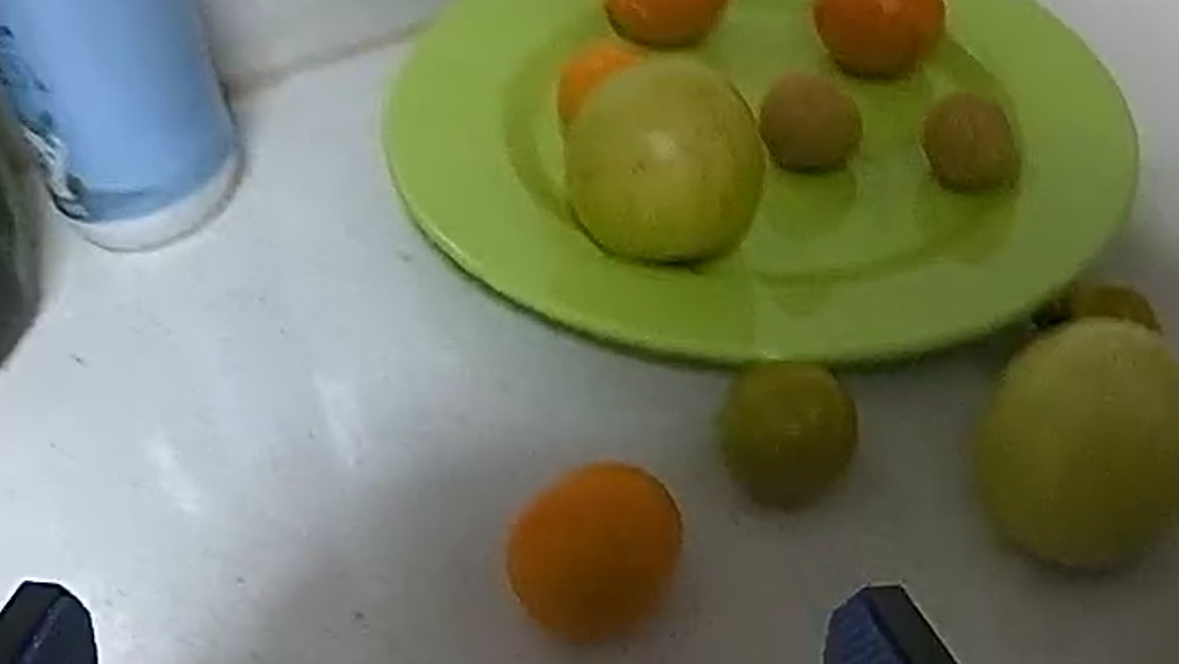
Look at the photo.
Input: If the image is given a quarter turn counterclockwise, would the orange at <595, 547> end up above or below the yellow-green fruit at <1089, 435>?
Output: below
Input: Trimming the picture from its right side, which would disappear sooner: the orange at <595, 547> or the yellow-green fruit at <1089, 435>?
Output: the yellow-green fruit
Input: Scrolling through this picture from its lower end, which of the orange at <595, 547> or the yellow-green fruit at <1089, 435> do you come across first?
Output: the orange
